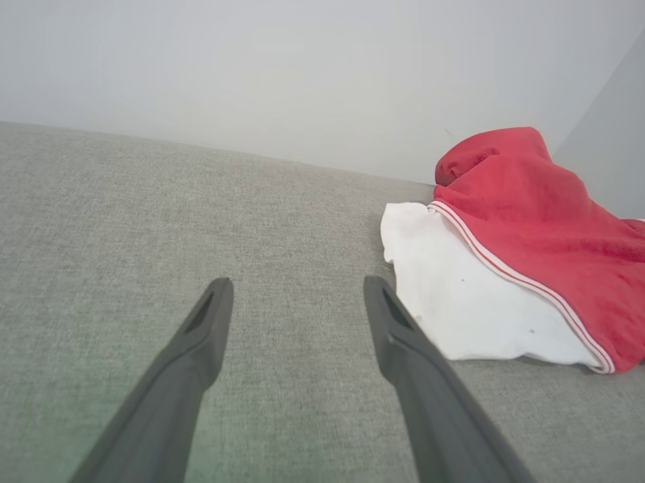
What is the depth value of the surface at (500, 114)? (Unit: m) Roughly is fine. 0.55 metres.
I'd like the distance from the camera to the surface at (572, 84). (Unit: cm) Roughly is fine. 55 centimetres.
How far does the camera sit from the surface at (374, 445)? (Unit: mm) 131 millimetres.
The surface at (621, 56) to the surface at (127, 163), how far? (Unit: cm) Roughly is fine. 75 centimetres.
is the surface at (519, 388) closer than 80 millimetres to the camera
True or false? False.
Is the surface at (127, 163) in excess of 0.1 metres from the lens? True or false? True.
